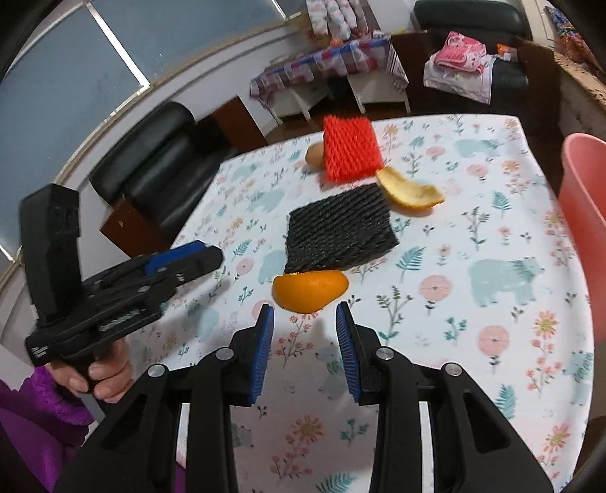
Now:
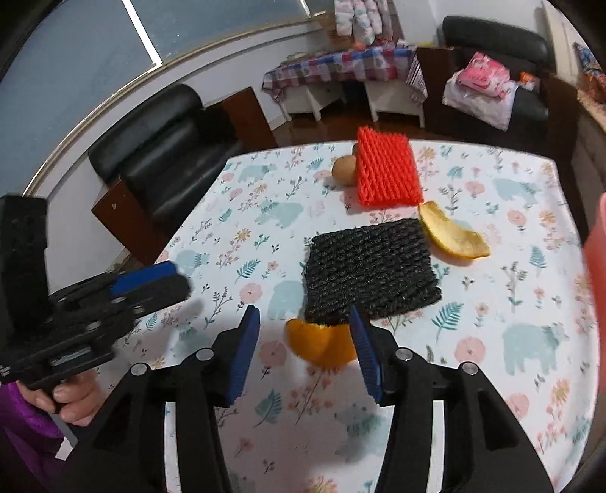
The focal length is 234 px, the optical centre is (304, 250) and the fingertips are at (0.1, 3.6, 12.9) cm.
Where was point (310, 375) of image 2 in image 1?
[293, 322]
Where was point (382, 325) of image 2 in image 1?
[351, 273]
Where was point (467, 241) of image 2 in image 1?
[425, 195]
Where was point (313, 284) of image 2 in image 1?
[292, 248]
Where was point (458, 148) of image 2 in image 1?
[420, 121]
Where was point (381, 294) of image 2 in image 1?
[348, 247]
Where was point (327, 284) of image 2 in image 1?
[303, 246]
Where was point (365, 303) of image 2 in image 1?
[334, 255]
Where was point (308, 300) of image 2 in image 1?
[288, 261]
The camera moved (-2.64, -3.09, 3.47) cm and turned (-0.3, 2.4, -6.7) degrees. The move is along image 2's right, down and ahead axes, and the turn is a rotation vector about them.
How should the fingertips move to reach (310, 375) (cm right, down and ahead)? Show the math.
Same point in image 1: (293, 322)
Lens distortion: too large to triangulate
Depth by eye ≈ 14.3 cm
Right of the camera ≈ 0.4 cm
Down from the camera ≈ 8.5 cm
Offset = (right, down, depth) − fingertips = (0.4, 8.5, 14.3) − (0.1, 3.6, 12.9) = (0.3, 4.9, 1.4) cm
Between the fingers? no
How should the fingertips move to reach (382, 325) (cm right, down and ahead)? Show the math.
Same point in image 1: (351, 273)
Lens distortion: too large to triangulate
Depth by eye ≈ 15.0 cm
Right of the camera ≈ 5.4 cm
Down from the camera ≈ 5.2 cm
Offset = (right, down, depth) − fingertips = (5.4, 5.2, 15.0) − (0.1, 3.6, 12.9) = (5.3, 1.6, 2.1) cm
Between the fingers? no
